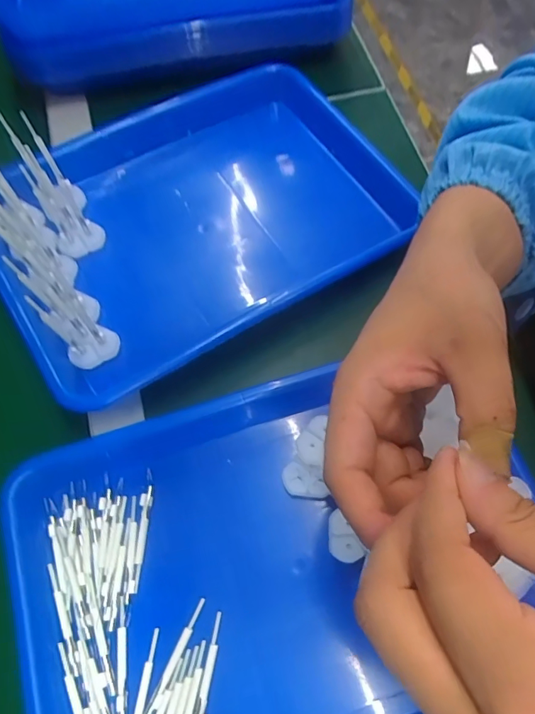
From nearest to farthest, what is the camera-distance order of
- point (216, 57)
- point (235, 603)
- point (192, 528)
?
point (235, 603)
point (192, 528)
point (216, 57)

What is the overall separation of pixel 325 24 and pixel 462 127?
0.306 metres

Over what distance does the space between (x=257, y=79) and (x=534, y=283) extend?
355 millimetres

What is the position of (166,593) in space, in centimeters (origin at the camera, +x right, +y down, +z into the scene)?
(-6.5, 15.3, 27.6)

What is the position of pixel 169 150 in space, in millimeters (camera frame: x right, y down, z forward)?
(-87, -184, 487)

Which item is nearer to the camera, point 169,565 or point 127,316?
point 169,565

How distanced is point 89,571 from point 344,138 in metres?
0.422

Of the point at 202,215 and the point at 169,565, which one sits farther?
the point at 202,215

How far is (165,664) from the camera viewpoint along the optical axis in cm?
25.4

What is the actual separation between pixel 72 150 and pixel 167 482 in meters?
0.317

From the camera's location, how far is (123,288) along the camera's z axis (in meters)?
0.407

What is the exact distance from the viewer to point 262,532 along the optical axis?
11.94 inches

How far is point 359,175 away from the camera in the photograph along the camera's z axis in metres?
0.455

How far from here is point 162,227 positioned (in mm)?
446

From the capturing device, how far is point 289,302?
0.364m

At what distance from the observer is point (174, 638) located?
0.856ft

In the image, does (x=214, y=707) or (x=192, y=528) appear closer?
(x=214, y=707)

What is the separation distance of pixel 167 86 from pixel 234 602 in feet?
1.687

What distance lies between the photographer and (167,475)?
32.0 cm

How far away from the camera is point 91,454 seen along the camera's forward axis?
317 millimetres

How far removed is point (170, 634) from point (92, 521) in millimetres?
92

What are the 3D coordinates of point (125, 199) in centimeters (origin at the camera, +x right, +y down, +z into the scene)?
(-12.3, -13.2, 46.1)

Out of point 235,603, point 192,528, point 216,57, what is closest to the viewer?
point 235,603
